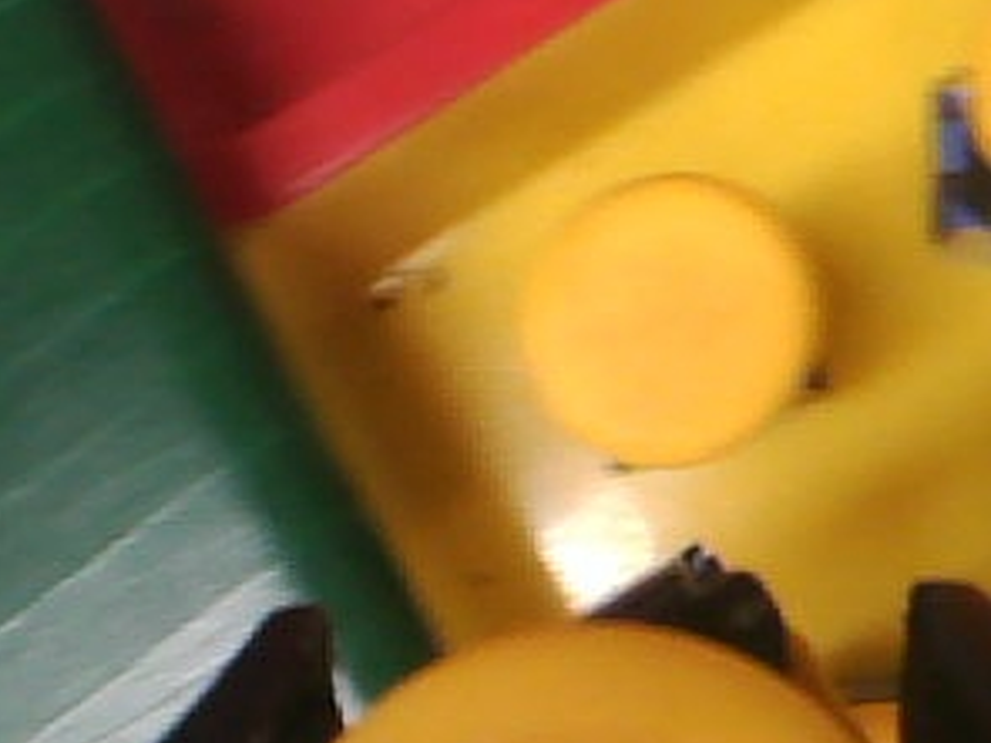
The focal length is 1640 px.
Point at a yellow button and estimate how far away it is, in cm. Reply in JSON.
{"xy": [673, 294], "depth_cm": 20.4}
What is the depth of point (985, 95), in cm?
21.0
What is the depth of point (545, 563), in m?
0.277
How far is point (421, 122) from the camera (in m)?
0.258
